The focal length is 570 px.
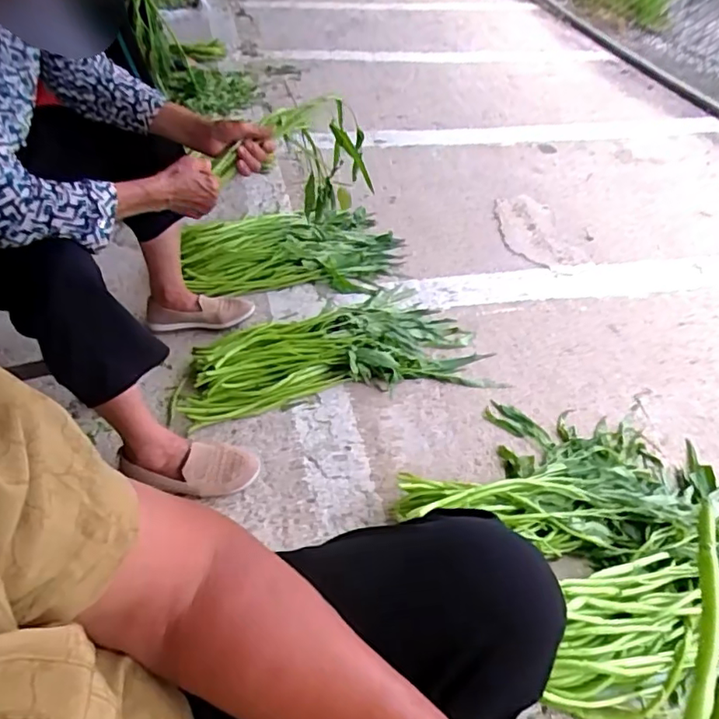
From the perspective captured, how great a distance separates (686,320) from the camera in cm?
127.9

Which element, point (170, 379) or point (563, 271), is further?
point (563, 271)

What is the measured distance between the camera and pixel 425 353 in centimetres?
117.4

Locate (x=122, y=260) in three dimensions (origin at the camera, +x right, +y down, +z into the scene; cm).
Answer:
(-57.7, -24.0, 137.6)

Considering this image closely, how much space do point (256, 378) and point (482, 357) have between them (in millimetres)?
464

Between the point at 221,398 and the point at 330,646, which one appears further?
the point at 221,398

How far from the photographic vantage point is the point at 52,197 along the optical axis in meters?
0.656

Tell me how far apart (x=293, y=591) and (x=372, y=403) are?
742 mm

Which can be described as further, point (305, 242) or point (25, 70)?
point (305, 242)

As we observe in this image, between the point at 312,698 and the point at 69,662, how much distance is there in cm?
12.4

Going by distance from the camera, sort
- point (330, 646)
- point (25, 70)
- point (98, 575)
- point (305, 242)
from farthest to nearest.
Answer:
point (305, 242)
point (25, 70)
point (330, 646)
point (98, 575)

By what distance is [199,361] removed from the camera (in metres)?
1.140

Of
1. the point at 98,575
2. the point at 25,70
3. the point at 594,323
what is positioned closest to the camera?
the point at 98,575

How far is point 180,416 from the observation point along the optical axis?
3.445 feet

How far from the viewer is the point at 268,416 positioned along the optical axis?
1.050m

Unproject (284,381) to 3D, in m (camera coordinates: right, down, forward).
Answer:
(-0.146, 0.042, 1.102)

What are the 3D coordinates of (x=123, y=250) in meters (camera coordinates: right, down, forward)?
(-0.580, -0.267, 1.386)

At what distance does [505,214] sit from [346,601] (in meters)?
1.501

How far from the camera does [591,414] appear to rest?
3.467 ft

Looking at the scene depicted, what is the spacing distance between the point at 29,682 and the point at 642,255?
1581mm

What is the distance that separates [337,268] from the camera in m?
1.383

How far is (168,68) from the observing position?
2077mm

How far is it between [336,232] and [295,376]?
544mm
